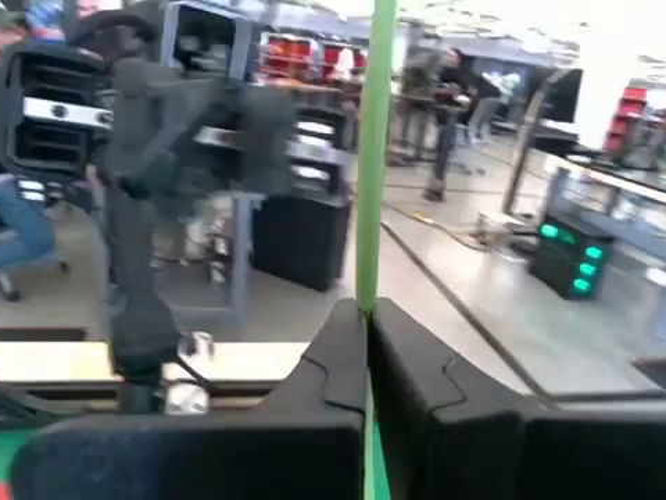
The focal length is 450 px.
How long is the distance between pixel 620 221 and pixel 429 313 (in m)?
1.66

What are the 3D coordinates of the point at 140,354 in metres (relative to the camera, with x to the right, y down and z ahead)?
(-0.231, 0.125, 0.525)

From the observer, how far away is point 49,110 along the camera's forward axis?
0.22m

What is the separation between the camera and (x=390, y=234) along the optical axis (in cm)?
389.8

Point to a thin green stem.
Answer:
(373, 165)

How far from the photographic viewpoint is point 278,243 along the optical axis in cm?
279.6

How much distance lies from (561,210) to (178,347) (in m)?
3.47

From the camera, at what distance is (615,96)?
11.881ft

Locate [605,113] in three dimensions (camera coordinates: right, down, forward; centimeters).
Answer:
(218.9, -109.9, 364.9)

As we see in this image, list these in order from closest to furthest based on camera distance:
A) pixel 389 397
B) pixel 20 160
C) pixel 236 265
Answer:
1. pixel 389 397
2. pixel 20 160
3. pixel 236 265

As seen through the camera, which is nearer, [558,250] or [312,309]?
[312,309]

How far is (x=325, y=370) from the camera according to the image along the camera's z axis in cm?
6.9

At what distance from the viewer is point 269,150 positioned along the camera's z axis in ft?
0.75

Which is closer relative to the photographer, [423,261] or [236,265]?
[236,265]

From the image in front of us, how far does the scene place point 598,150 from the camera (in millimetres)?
3633

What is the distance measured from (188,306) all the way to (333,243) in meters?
0.91

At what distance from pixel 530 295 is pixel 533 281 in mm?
252

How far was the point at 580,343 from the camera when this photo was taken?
2612mm
